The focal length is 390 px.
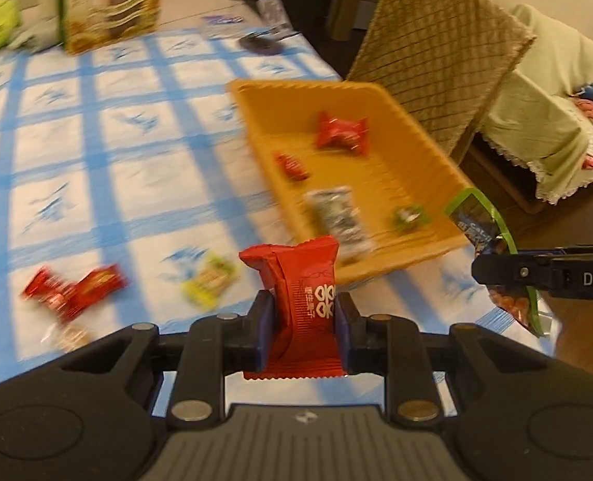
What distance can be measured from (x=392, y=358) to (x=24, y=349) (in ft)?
0.944

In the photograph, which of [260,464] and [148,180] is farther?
[148,180]

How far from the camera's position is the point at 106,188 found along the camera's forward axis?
35.9cm

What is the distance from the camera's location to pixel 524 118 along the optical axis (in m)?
1.628

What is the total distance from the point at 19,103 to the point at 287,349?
51.9 cm

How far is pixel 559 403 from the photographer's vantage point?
0.055m

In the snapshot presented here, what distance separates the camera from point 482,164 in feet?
6.412

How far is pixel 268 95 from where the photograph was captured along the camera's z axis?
1.411ft

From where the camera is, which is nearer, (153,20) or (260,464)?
(260,464)

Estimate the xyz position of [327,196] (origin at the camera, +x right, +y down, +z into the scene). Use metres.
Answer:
(0.031, -0.044, 0.387)

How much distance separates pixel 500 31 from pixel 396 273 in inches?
26.73

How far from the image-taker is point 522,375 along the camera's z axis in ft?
0.215

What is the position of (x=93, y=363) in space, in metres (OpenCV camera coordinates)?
(-0.048, 0.030, 0.080)

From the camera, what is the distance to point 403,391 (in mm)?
69

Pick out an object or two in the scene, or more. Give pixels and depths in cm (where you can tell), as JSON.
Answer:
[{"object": "tabletop", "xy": [56, 147], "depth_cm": 37.8}, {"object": "sofa", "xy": [569, 106]}]

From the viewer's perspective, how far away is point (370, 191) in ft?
1.459

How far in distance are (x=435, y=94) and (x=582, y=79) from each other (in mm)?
2264

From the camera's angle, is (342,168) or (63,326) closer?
(63,326)
